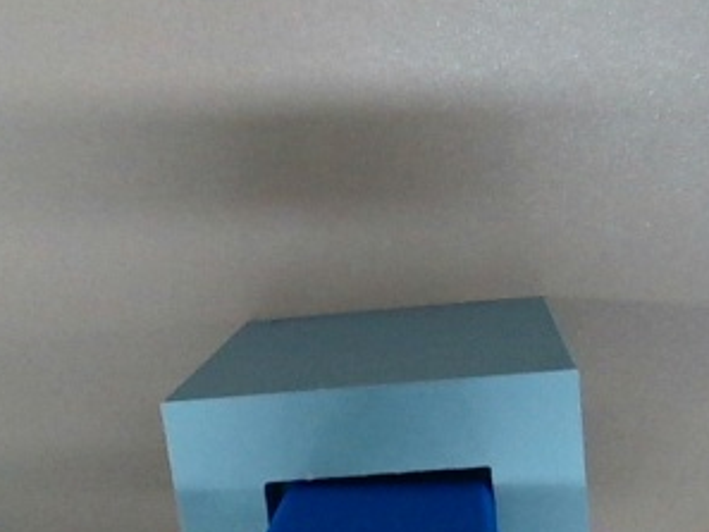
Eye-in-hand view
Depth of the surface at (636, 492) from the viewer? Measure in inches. Somewhere near 10.8 inches.
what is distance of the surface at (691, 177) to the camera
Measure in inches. 10.1 inches.
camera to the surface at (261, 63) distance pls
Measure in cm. Depth: 26.7 centimetres.
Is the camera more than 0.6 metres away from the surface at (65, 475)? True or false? false
